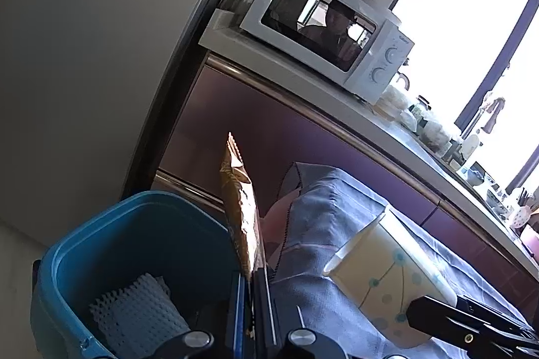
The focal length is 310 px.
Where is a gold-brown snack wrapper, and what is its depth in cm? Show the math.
Pixel: (235, 182)
Endpoints: (225, 210), (255, 203)
Apparent size = sqrt((255 - 225)^2 + (210 - 203)^2) = 31 px
Actual size ≈ 1.4 cm
Depth = focal length * actual size / apparent size = 310 * 1.4 / 31 = 14.0 cm
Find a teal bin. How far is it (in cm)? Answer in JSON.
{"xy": [158, 234], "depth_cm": 34.3}
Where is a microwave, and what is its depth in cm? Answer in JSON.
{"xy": [351, 41], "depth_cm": 71.5}
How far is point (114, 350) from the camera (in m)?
0.310
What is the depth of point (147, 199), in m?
0.317
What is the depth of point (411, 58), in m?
1.126
